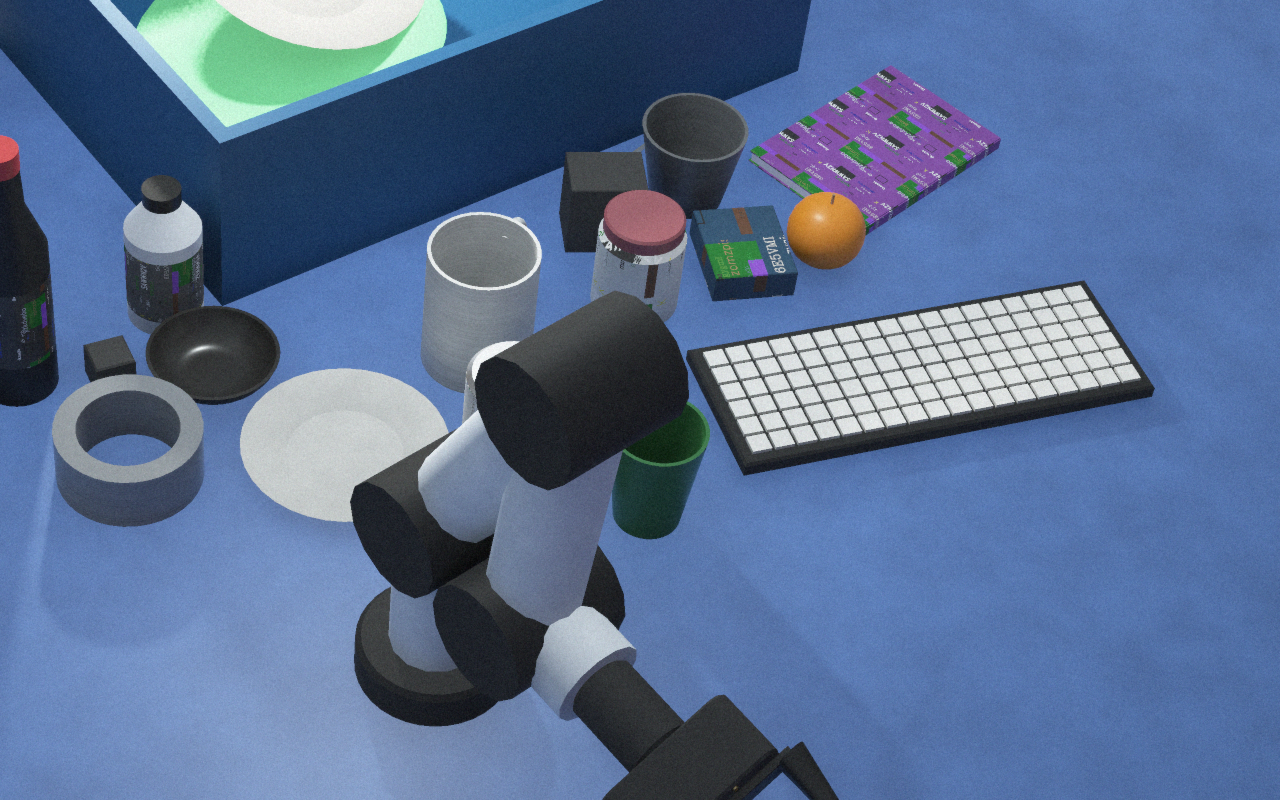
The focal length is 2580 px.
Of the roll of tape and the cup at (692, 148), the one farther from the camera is the cup.
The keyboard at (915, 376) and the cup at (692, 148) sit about 1.0 ft from each other.
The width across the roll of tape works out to 0.4 ft.
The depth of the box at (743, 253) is 7.0 ft.
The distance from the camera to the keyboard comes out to 6.8 ft.
